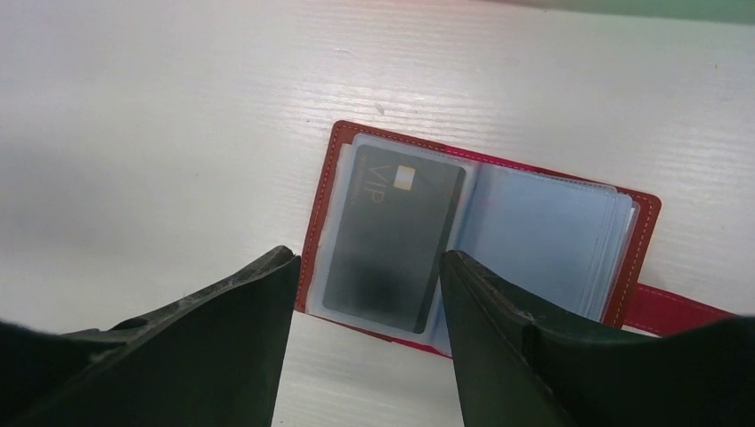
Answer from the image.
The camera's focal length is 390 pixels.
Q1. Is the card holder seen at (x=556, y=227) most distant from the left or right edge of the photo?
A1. left

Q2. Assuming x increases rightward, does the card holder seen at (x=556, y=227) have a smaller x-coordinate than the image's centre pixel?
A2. no

